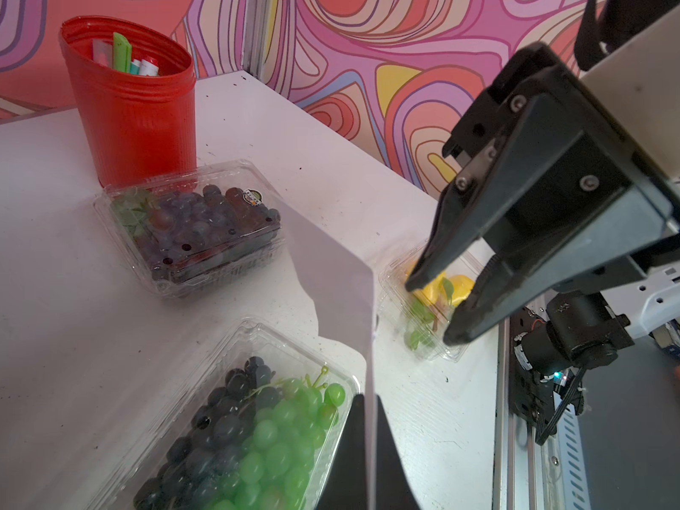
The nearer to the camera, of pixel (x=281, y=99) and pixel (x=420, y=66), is pixel (x=420, y=66).
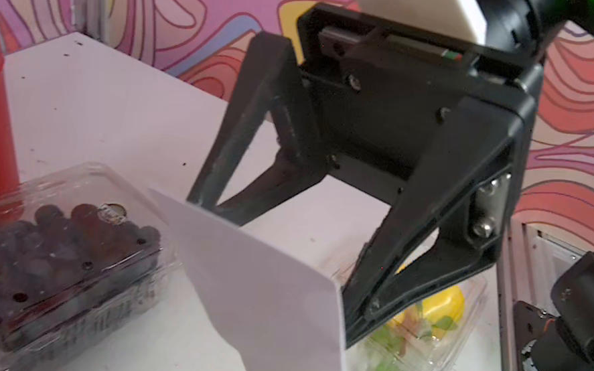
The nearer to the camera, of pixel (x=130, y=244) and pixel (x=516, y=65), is pixel (x=516, y=65).
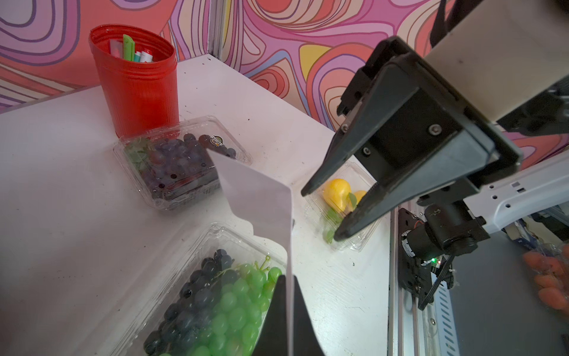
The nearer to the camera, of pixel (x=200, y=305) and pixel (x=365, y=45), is pixel (x=200, y=305).
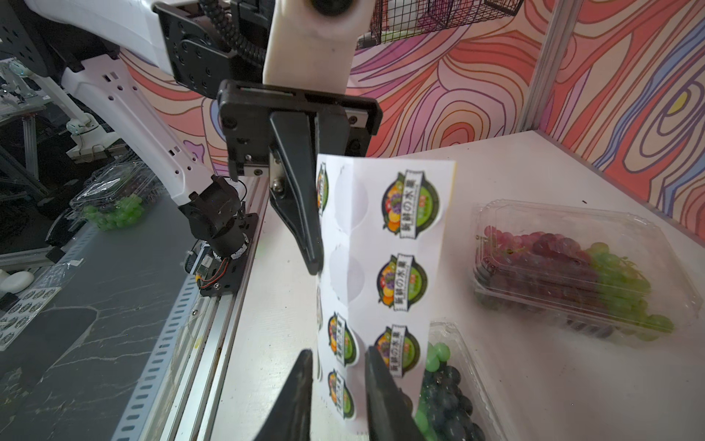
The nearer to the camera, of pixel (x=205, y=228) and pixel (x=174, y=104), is pixel (x=205, y=228).
